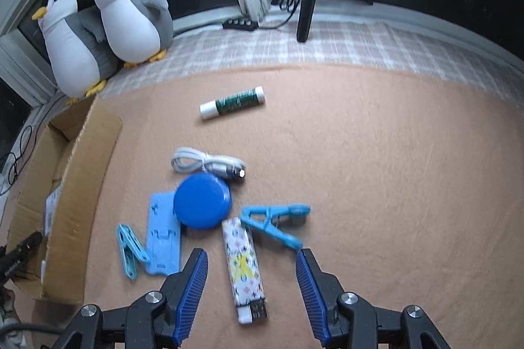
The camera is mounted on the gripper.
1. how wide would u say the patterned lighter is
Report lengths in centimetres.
2.2 centimetres
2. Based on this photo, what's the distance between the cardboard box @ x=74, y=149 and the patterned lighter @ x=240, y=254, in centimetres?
20.9 centimetres
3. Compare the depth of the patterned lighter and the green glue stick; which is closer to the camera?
the patterned lighter
